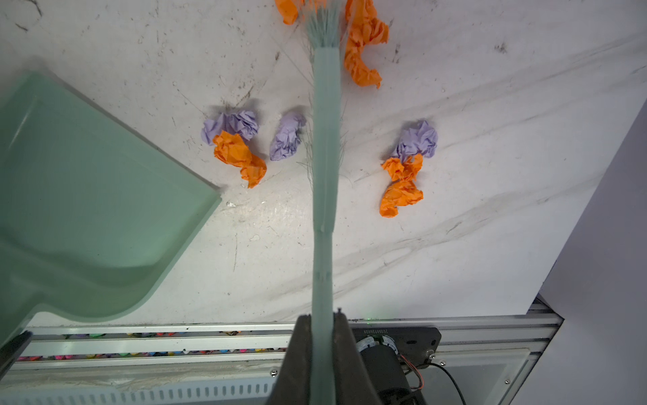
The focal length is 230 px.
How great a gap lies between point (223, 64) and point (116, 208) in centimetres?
14.7

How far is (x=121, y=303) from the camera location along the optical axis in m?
0.18

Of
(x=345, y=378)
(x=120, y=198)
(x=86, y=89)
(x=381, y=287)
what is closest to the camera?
(x=345, y=378)

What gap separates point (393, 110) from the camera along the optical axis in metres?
0.21

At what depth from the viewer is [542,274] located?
317 millimetres

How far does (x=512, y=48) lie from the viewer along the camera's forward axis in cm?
20.3

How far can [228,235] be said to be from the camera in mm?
226

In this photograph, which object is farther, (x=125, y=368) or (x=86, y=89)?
(x=125, y=368)

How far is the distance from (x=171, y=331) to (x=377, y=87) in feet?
1.07

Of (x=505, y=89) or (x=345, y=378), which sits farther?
(x=505, y=89)

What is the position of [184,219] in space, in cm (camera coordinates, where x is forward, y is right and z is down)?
(21.4, -12.7, 2.0)

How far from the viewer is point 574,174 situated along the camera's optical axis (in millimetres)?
263

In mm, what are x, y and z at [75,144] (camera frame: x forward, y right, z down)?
(180, -194, -38)

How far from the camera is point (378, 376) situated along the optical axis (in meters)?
0.27

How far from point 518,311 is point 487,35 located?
1.168 feet

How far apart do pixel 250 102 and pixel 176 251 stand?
149mm

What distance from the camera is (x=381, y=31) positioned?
0.550ft

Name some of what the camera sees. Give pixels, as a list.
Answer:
- brush (325, 176)
